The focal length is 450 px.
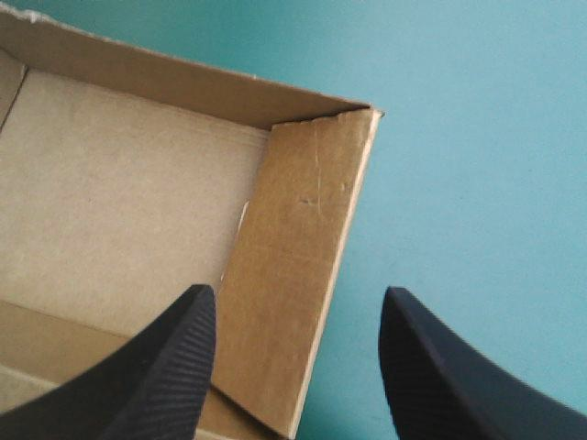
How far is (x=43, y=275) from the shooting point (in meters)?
0.325

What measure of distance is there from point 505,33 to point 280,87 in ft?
0.713

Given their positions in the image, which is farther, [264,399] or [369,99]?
[369,99]

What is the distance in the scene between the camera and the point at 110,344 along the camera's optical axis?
0.301 m

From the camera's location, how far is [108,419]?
0.063 meters

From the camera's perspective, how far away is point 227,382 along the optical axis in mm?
260

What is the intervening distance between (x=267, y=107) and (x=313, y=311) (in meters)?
0.132

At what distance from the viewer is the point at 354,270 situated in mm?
332

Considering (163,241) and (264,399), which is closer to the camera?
(264,399)

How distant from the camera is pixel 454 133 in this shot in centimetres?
34.7

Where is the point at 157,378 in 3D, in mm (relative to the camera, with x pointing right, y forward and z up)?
(-23, 76, -30)

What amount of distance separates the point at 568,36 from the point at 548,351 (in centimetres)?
24.0

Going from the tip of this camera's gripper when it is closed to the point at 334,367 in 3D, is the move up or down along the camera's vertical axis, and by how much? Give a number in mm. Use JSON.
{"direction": "down", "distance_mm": 87}

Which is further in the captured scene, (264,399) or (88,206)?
(88,206)

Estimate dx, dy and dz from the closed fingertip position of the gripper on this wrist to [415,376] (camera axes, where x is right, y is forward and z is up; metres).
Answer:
(0.024, -0.030, -0.004)

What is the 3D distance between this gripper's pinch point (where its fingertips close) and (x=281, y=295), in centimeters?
13.0

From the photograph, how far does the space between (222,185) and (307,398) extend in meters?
0.163

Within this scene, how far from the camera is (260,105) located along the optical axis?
11.30 inches

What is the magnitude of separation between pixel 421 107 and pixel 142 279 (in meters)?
0.244

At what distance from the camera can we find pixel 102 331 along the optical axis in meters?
0.319

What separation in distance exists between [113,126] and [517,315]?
326mm

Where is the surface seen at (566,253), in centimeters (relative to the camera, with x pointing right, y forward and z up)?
(19.9, 33.3, -4.0)

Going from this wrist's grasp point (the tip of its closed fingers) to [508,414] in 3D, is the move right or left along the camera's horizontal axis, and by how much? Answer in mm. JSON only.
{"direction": "right", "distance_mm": 30}

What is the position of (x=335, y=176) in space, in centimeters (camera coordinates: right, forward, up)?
(2.3, 24.7, 1.2)

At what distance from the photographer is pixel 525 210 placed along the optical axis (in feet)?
1.108
